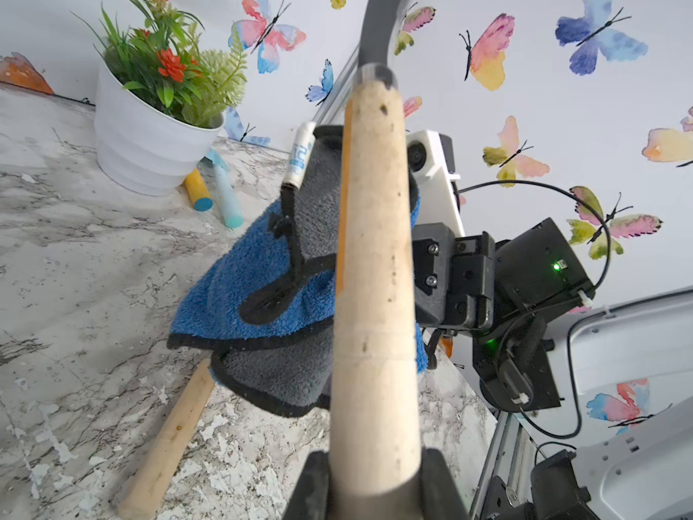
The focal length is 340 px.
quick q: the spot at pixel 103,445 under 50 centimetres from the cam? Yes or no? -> Yes.
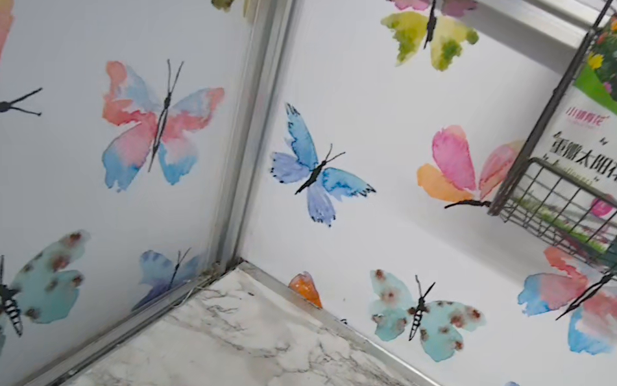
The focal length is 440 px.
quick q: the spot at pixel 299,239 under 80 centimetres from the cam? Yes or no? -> Yes.
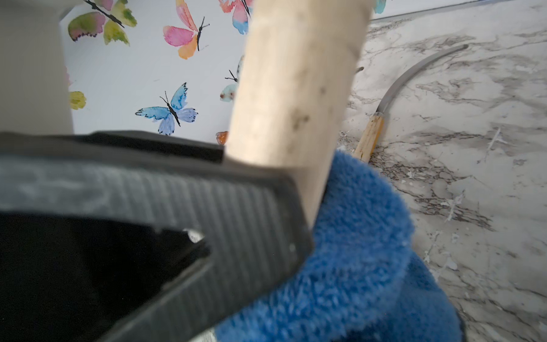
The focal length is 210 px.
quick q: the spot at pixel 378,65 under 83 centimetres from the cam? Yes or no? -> Yes.
